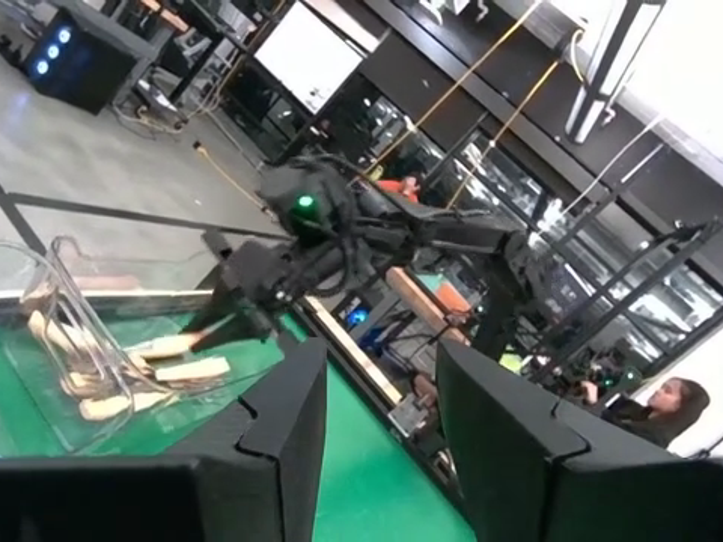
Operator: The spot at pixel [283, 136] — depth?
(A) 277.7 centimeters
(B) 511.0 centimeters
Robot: B
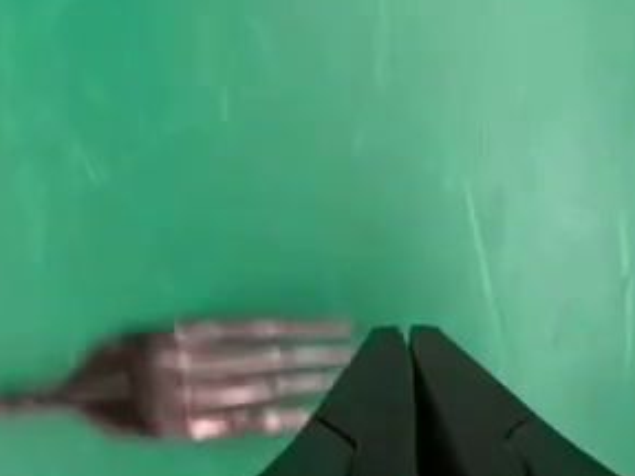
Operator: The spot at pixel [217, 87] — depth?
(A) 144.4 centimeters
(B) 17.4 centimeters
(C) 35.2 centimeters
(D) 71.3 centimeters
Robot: B
